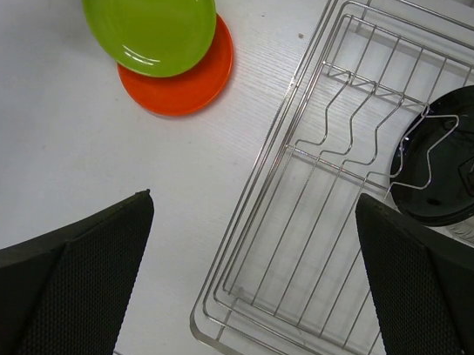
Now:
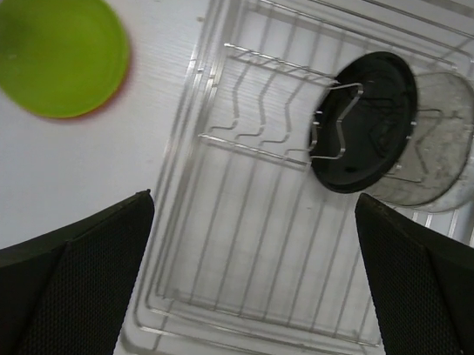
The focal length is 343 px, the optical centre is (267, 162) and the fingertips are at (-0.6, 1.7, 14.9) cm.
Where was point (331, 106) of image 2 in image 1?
[422, 135]
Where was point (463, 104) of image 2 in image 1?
out of view
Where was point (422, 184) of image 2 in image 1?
out of view
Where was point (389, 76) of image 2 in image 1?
out of view
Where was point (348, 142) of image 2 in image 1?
[434, 173]
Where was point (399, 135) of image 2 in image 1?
out of view
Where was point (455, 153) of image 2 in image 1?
out of view
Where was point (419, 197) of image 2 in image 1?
out of view
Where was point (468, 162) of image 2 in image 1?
out of view
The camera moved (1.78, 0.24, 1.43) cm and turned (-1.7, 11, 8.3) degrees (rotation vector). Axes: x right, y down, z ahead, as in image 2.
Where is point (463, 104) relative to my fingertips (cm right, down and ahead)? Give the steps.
Same point in image 1: out of view, so can't triangulate
Depth ≈ 31.8 cm
Right of the camera ≈ 18.4 cm
Down from the camera ≈ -5.4 cm
Offset = (right, down, depth) − fingertips = (18.4, -5.4, 31.8) − (-0.6, 1.7, 14.9) = (19.0, -7.1, 16.9) cm
If I closed now, would that point be between the fingertips? no
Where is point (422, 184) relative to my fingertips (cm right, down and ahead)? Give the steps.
Same point in image 1: out of view, so can't triangulate
Depth ≈ 34.5 cm
Right of the camera = (x − centre x) × depth / focal length = (422 − 267) × 34.5 / 343 = 15.6 cm
Down from the camera = (y − centre y) × depth / focal length = (184 − 162) × 34.5 / 343 = 2.2 cm
Offset = (right, down, depth) − fingertips = (15.6, 2.2, 34.5) − (-0.6, 1.7, 14.9) = (16.2, 0.5, 19.6) cm
If I closed now, would that point be between the fingertips? no
